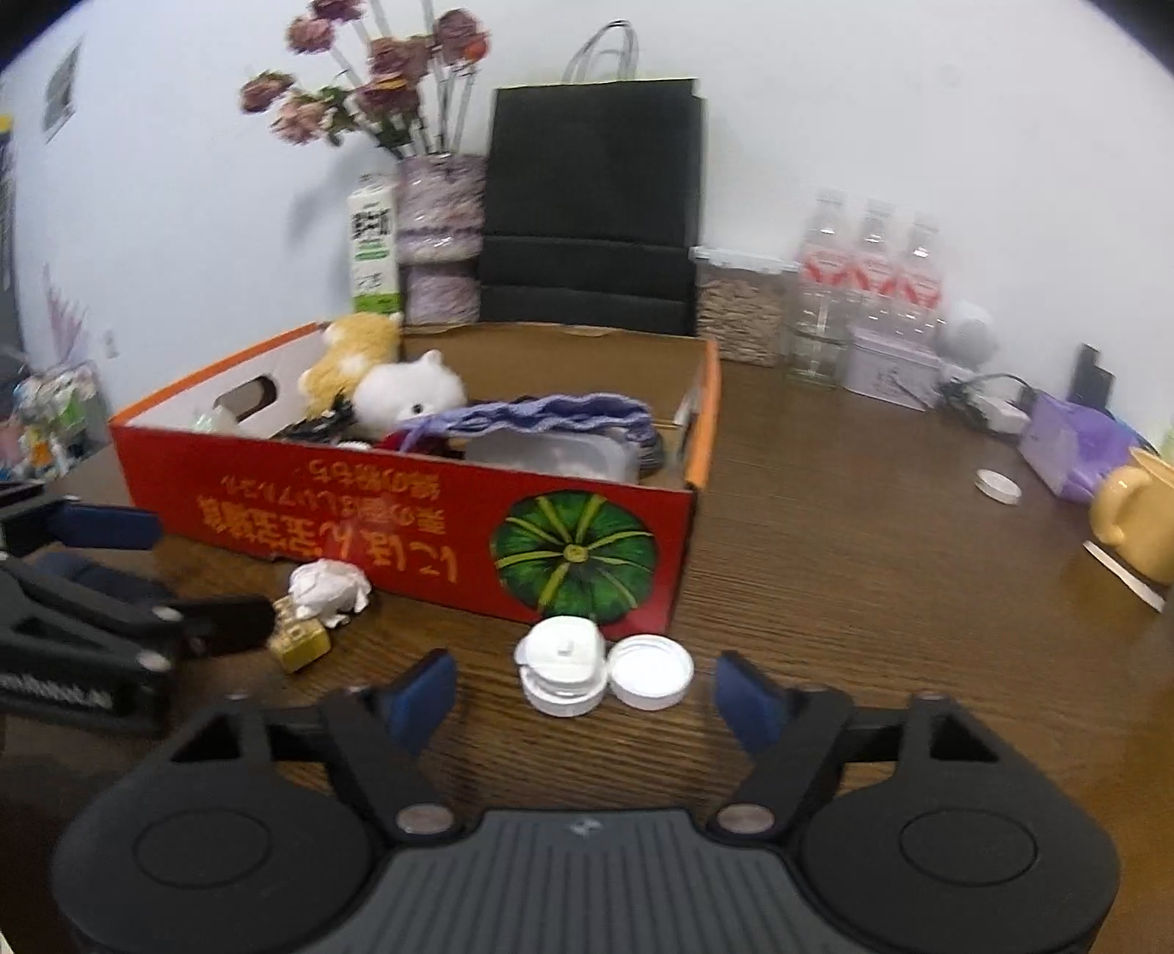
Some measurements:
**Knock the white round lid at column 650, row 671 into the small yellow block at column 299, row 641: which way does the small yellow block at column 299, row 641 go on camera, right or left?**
left

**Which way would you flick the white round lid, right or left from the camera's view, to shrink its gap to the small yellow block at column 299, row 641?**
left

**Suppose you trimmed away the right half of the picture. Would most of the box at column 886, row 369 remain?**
no

